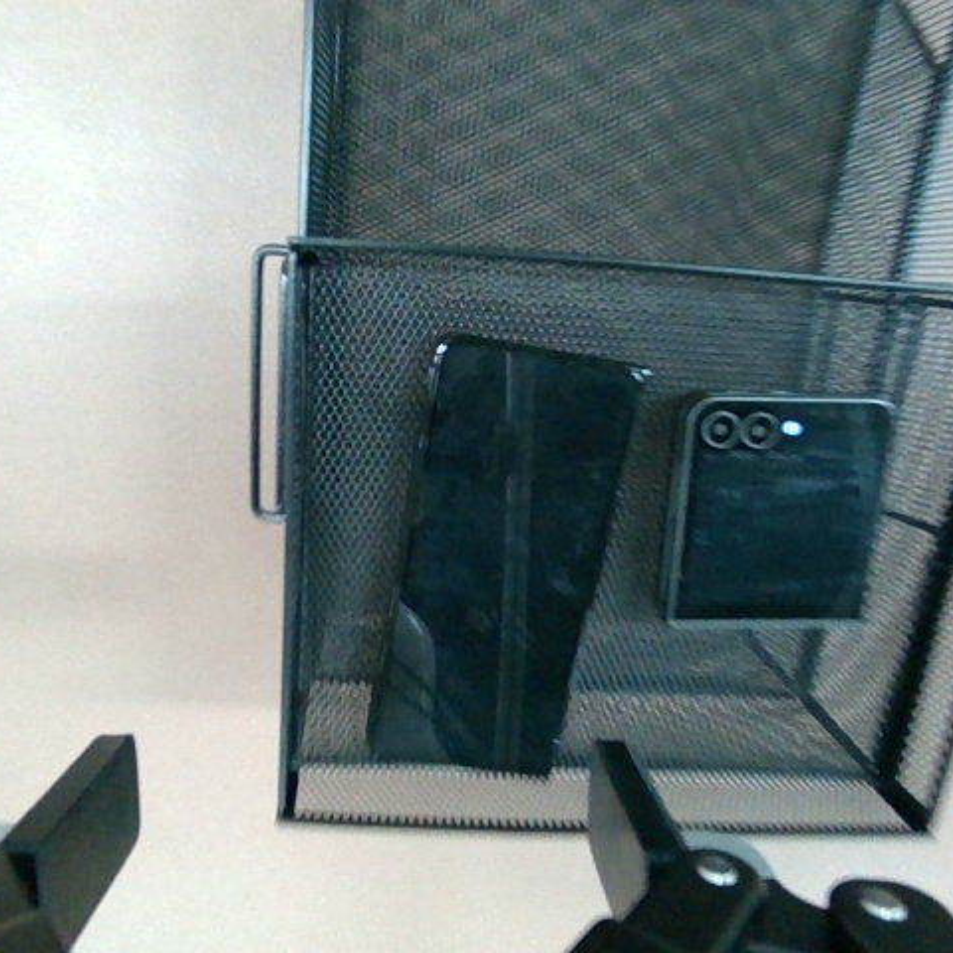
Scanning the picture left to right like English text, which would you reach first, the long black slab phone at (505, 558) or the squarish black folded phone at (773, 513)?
The long black slab phone

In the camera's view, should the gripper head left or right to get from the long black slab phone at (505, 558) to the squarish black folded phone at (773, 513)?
Right

